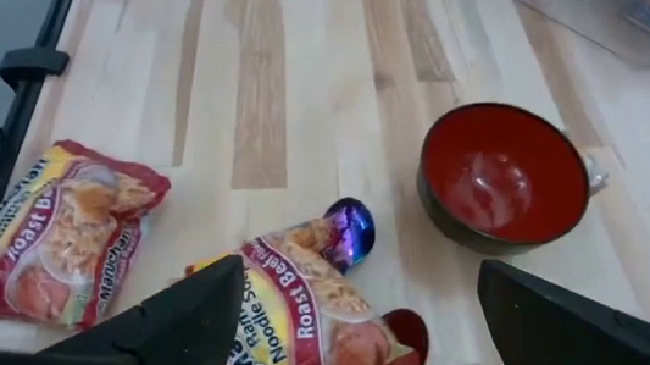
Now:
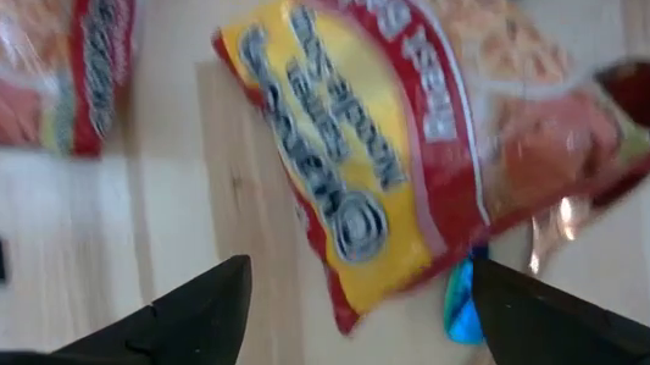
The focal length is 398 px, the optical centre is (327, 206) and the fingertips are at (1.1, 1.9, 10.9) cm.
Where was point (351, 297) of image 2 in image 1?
out of view
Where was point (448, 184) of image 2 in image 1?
[308, 364]
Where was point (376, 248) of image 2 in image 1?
out of view
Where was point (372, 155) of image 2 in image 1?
[270, 344]
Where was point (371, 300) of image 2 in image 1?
out of view
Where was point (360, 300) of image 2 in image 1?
out of view
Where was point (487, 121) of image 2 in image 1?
[328, 332]
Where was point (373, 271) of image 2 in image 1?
out of view
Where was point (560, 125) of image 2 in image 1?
[362, 337]
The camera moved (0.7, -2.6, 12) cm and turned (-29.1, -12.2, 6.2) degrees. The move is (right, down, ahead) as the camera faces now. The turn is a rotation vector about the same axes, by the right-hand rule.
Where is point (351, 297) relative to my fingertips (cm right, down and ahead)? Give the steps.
Same point in image 1: out of view, so can't triangulate
Estimated depth ≈ 13.2 cm
Right of the camera = (x - centre x) · depth / focal length = (351 - 327) · 13.2 / 398 = 0.8 cm
Down from the camera = (y - centre y) · depth / focal length = (297 - 206) · 13.2 / 398 = 3.0 cm
From the fingertips = (right, down, depth) - fingertips = (0.8, 3.0, 13.2) - (1.1, 1.9, 10.9) = (-0.3, 1.1, 2.3) cm
Would the fingertips close on that exact spot? no
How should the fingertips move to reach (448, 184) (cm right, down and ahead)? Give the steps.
Same point in image 1: (308, 364)
Lens distortion: small
Corrected for the turn = (308, 364) rotated by (29.1, 12.2, -6.2) degrees = (399, 151)
Shift in x = 399 - 448 = -49 px
Pixels from centre = 399 - 327 = 72 px
Depth = (focal length · move right - pixels from centre · move ahead) / shift = (398 · 0.7 - 72 · 12) / (-49) = (278.6 - 864) / (-49) = -585.4 / (-49) = 11.9 cm
Right of the camera = (x - centre x) · depth / focal length = (448 - 327) · 11.9 / 398 = 3.6 cm
Down from the camera = (y - centre y) · depth / focal length = (184 - 206) · 11.9 / 398 = -0.7 cm
From the fingertips = (right, down, depth) - fingertips = (3.6, -0.7, 11.9) - (1.1, 1.9, 10.9) = (2.5, -2.6, 1.0) cm
Would the fingertips close on that exact spot? no
